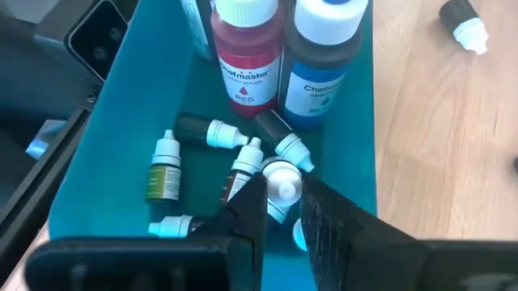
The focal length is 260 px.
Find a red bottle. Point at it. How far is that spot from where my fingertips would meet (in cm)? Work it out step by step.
Where the fingertips would meet: at (283, 188), depth ≈ 10.9 cm
Red bottle: at (247, 20), depth ≈ 11.1 cm
Ahead = object depth − fingertip depth = 11.1 − 10.9 = 0.2 cm
Right of the fingertips ≈ -1.5 cm
Down from the fingertips ≈ -7.1 cm
Distance = √(ahead² + right² + down²) = √(0.2² + (-1.5)² + (-7.1)²) = 7.3 cm
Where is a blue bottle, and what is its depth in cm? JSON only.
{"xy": [322, 39], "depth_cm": 10.9}
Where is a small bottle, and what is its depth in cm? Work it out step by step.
Position in the image: (198, 130)
Opposite edges: (175, 125), (248, 142)
Size in pixels = √((248 − 175)² + (142 − 125)²) = 75 px
Real size ≈ 5.1 cm
Depth = focal length × real size ÷ size in pixels = 260 × 5.1 ÷ 75 = 17.7 cm
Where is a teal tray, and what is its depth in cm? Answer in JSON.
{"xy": [163, 83], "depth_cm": 16.7}
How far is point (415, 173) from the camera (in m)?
0.174
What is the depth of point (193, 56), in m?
0.204
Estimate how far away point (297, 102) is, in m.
0.150
